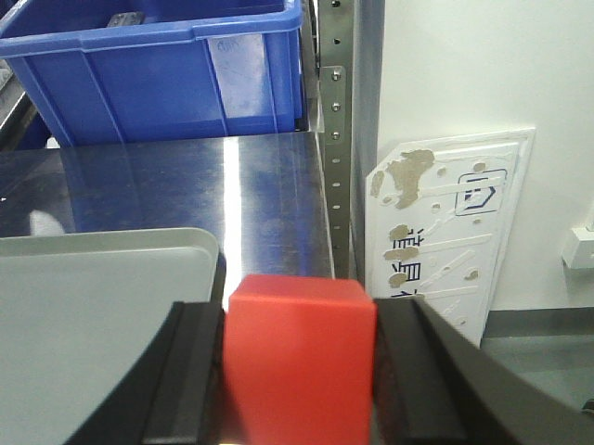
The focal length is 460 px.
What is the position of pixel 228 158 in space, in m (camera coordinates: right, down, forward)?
(-0.085, -0.060, 0.570)

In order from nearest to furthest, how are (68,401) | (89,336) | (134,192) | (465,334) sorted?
1. (68,401)
2. (89,336)
3. (134,192)
4. (465,334)

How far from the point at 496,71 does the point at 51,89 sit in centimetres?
66.7

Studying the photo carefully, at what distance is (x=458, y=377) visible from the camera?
82 millimetres

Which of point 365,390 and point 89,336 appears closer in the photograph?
point 365,390

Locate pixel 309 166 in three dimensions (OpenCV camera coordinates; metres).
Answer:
(0.014, -0.049, 0.546)

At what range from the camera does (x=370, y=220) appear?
2.996 ft

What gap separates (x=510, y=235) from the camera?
999mm

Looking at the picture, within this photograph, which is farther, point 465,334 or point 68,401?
point 465,334

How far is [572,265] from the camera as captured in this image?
39.47 inches

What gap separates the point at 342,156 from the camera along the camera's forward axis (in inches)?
30.85

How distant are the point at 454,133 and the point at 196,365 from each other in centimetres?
81.8

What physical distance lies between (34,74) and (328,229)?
411 mm

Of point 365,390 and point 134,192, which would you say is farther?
point 134,192

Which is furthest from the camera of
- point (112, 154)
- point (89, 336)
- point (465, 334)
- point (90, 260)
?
point (465, 334)

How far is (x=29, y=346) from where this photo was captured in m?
0.36

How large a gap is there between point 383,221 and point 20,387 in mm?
699

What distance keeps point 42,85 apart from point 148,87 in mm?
128

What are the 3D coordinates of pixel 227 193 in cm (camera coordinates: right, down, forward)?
(-7.8, -1.6, 51.5)

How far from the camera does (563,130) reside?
834mm

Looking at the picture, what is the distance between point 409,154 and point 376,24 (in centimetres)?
23.2

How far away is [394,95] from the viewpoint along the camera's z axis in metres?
0.80

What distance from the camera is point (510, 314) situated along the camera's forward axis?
116.0 cm
